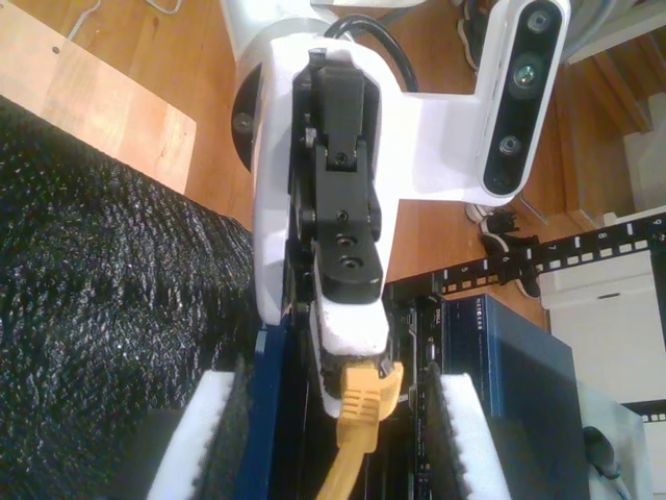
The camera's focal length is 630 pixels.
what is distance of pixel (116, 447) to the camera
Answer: Pixel (116, 447) sits about 517 mm away.
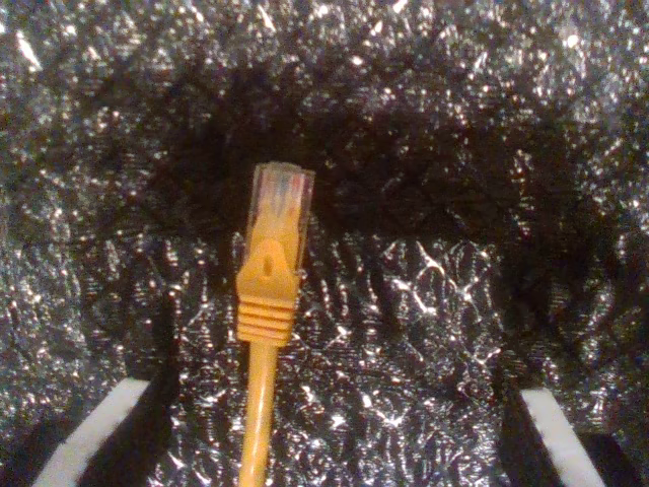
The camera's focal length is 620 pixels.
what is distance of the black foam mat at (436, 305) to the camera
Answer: The black foam mat at (436, 305) sits about 136 mm away.
